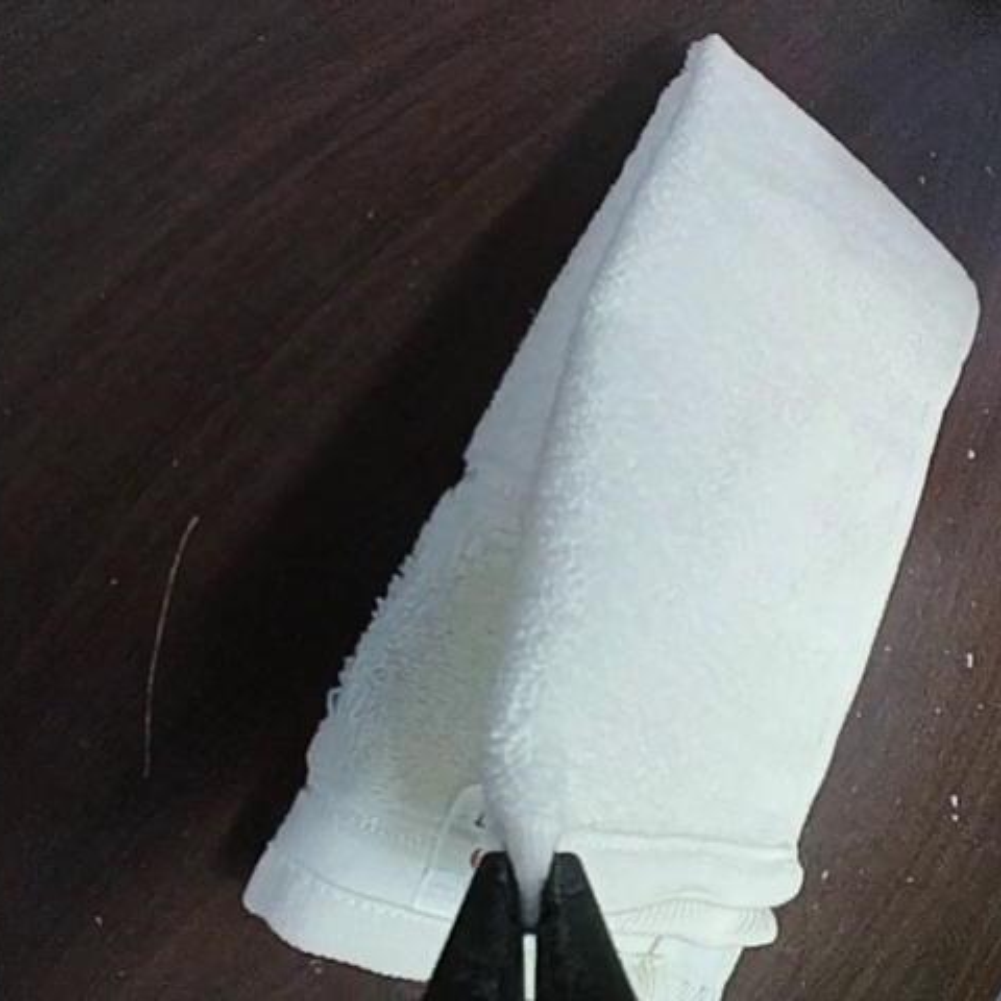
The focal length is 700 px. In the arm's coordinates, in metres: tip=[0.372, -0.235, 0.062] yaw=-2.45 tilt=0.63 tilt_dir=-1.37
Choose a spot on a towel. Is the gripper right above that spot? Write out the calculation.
Towel: pixel (609, 662)
Where the gripper would land: (469, 816)
Error right in the picture: about 0.027 m
Error up in the picture: about 0.031 m
Picture right, in the arm's axes = (cos(yaw), sin(yaw)) = (cos(-2.45), sin(-2.45)) = (-0.770, -0.638)
Picture up, in the arm's axes = (-sin(yaw), cos(yaw)) = (0.638, -0.770)
Move = error right * picture right + error up * picture up = 0.027 * (-0.770, -0.638) + 0.031 * (0.638, -0.770) = (-0.001, -0.041) m
Target = tip + move = (0.372, -0.235) + (-0.001, -0.041) = (0.371, -0.276) m
Distance to move = sqrt((-0.001)^2 + (-0.041)^2) = 0.041 m
Lined up (within 0.02 m)? 0.041 >= 0.02, so no
